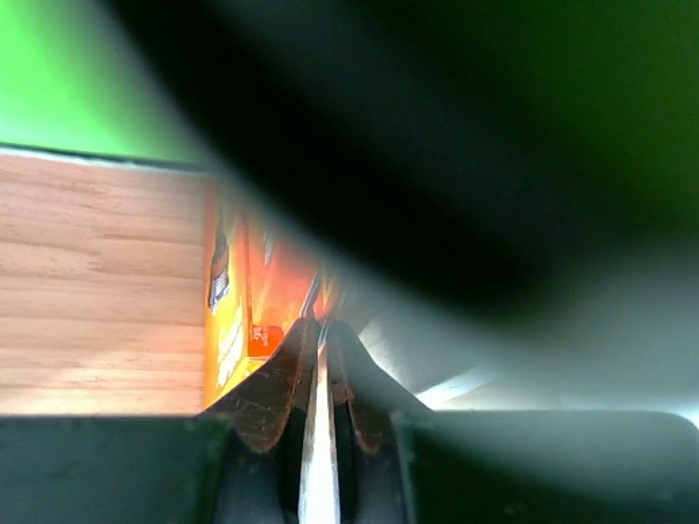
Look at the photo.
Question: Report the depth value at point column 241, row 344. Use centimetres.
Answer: approximately 20.6 cm

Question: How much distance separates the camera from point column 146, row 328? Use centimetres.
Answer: approximately 28.2 cm

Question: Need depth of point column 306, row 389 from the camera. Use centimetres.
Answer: approximately 9.8 cm

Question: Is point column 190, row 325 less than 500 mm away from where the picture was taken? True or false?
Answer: true

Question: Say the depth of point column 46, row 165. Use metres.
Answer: approximately 0.300 m

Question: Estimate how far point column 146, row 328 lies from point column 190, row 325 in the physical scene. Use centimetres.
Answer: approximately 2.4 cm

